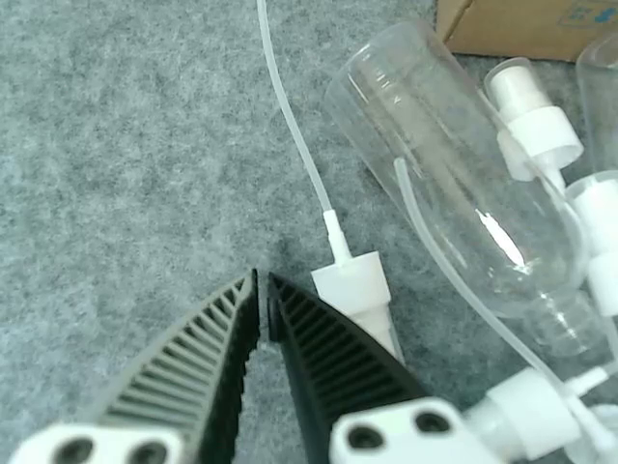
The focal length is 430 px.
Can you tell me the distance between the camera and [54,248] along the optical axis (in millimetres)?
145

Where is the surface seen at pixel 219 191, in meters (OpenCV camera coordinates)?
(-0.030, -0.015, 0.149)

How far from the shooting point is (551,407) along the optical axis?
12.0 centimetres

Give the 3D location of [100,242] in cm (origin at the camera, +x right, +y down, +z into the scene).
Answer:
(-6.9, 0.2, 14.5)

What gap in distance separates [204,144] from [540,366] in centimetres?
12.8

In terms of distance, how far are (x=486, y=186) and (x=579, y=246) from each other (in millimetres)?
31

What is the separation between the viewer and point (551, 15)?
0.444 ft

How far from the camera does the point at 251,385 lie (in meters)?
0.136

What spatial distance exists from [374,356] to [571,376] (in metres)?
0.081

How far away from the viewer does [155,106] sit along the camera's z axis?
0.155m

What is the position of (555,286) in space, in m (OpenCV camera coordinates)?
(0.072, 0.015, 0.127)

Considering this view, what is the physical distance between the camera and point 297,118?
15.4 cm

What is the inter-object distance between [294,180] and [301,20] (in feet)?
0.202

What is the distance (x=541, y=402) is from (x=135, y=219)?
0.444 ft

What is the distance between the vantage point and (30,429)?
0.438 ft

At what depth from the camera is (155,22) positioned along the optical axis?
0.162 metres

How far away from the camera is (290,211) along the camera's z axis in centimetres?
14.8

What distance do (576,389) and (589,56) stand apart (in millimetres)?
111
